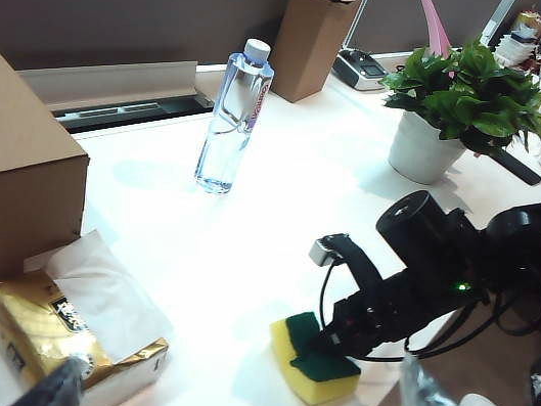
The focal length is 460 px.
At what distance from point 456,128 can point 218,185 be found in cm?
43.4

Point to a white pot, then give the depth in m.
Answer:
[420,151], 0.905 m

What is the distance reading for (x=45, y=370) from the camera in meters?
0.380

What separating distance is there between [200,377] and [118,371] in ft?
0.340

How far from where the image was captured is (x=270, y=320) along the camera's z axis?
21.91 inches

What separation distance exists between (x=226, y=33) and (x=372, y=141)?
0.396 m

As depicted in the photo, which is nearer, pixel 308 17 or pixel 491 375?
pixel 308 17

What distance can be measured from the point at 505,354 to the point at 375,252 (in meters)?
1.442

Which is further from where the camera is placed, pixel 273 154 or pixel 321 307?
pixel 273 154

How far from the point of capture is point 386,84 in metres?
0.873

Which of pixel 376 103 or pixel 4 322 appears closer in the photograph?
pixel 4 322

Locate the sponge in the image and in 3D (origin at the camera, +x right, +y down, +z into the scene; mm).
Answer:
[315, 364], at (48, 170, 493)

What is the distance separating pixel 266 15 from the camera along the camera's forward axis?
3.333 ft

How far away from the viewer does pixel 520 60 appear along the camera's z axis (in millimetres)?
2302

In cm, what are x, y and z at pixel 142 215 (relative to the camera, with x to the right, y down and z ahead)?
(-17.0, 1.6, 62.4)

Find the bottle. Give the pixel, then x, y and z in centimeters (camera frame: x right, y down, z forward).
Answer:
[233,119], at (-5.0, -11.4, 63.1)

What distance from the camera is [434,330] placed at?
633 mm

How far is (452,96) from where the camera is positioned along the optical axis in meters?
0.803

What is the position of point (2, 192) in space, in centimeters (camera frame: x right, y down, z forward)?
(-20.8, -0.8, 37.0)

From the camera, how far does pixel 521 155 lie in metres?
1.298
